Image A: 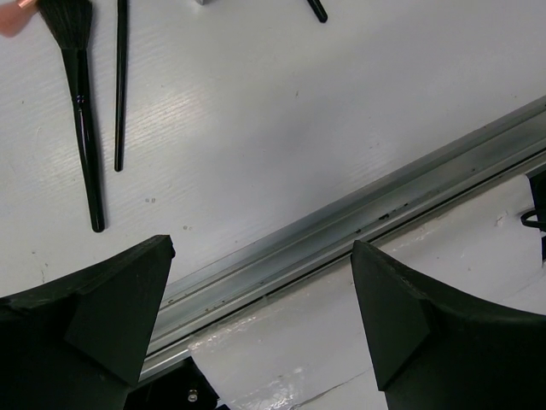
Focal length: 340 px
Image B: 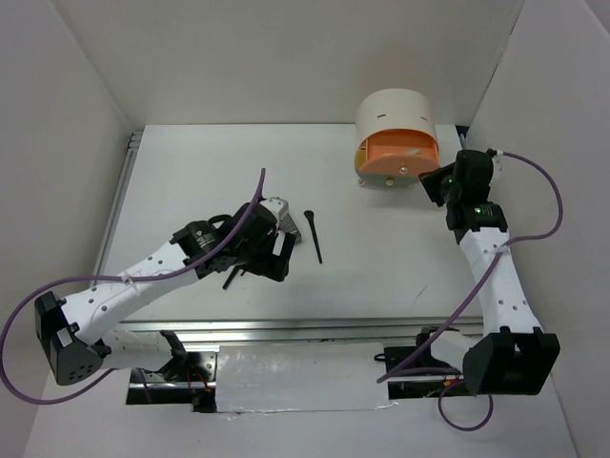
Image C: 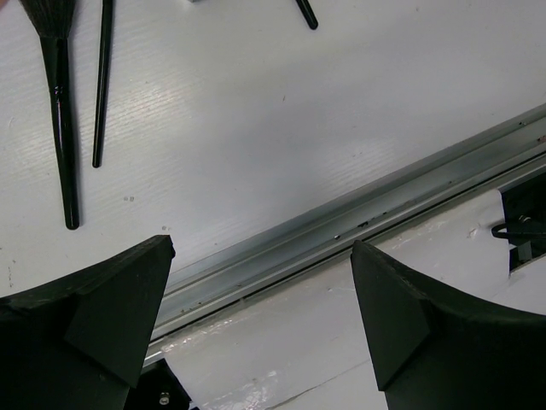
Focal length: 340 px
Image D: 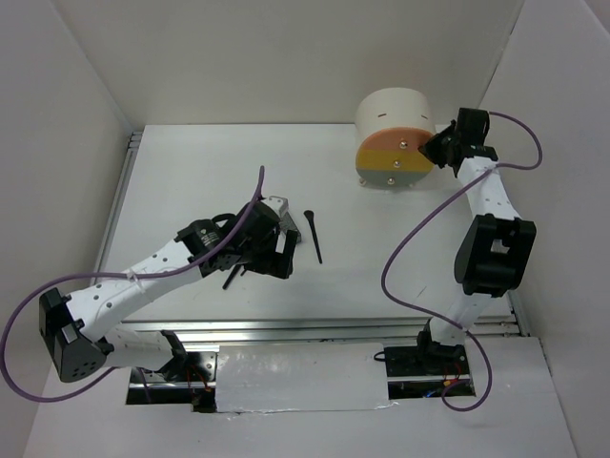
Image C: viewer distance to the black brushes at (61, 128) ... 26.2 centimeters
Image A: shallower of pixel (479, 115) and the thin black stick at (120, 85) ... the thin black stick at (120, 85)
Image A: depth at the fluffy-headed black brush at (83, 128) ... 27.2 centimeters
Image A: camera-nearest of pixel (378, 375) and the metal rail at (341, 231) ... pixel (378, 375)
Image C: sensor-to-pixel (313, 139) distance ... 31.6 centimeters
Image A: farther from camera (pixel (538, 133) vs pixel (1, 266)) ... pixel (538, 133)
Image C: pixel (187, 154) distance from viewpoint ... 29.7 centimeters
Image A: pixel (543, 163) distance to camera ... 35.8 centimeters
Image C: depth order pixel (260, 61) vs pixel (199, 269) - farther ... pixel (199, 269)
